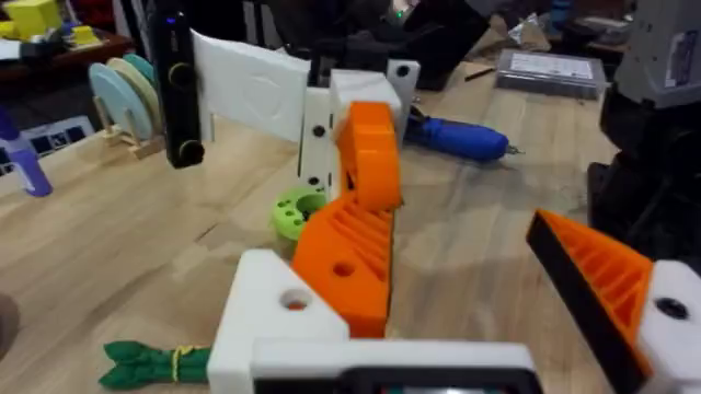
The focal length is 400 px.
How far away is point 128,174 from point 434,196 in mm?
400

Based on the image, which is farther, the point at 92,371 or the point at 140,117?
the point at 140,117

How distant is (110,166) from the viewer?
0.546m

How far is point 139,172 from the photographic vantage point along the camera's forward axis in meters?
0.533

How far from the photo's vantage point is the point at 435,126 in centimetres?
56.6

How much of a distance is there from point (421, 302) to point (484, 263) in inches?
3.45

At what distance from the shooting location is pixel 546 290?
0.375m

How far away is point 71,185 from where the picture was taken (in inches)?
20.01

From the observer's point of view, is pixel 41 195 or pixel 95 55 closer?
pixel 41 195

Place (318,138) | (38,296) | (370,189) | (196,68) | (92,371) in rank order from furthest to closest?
(38,296), (92,371), (196,68), (318,138), (370,189)

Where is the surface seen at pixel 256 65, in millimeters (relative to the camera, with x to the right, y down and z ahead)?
(-60, -91, 266)

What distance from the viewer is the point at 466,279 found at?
1.265 feet

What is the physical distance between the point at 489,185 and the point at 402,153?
0.428ft

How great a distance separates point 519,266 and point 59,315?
429 mm

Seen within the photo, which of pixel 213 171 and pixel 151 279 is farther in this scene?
pixel 213 171

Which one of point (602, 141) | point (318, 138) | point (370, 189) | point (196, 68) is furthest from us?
point (602, 141)

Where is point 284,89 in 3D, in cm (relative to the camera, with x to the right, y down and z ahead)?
(-4.2, -7.5, 26.6)

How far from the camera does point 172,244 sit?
1.382 ft

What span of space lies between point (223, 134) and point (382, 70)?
1.446ft

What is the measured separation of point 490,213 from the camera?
46.8cm

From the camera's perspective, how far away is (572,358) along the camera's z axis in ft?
1.050

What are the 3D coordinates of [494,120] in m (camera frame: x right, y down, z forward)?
(0.249, -0.135, 0.674)

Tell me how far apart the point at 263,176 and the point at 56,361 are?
0.292 metres
